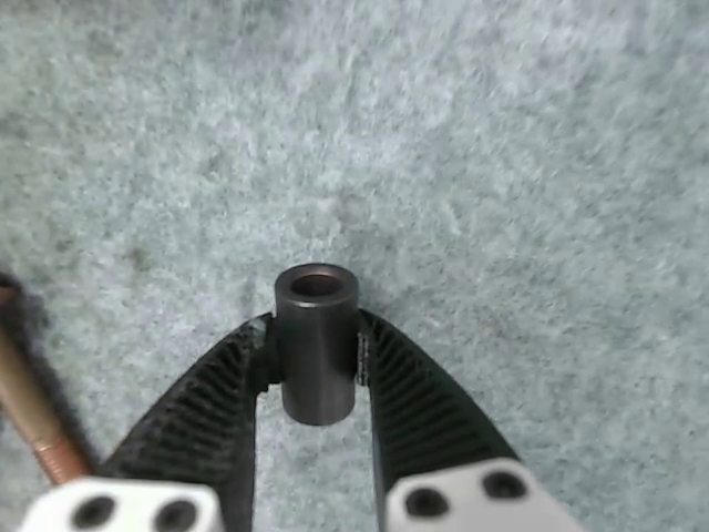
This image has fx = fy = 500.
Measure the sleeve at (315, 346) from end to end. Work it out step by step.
Physical size ≈ 4.1 cm
Edge pixels: (314, 425), (318, 263)
Apparent size = √((318 - 314)² + (425 - 263)²) = 162 px
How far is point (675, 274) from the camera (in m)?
0.14
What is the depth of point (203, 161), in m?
0.12
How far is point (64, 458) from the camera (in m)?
0.13
